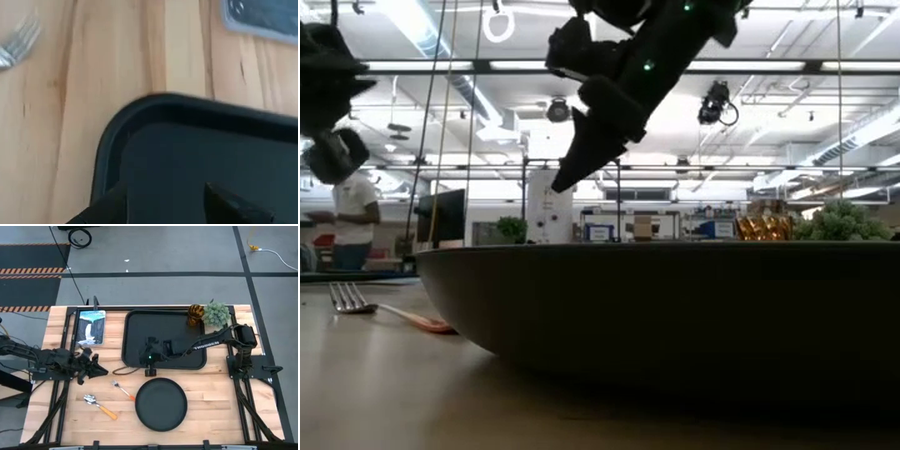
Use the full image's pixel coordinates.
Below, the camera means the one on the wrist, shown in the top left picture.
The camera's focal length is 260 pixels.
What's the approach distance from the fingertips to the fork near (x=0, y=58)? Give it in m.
about 0.136 meters
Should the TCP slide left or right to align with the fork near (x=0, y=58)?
left
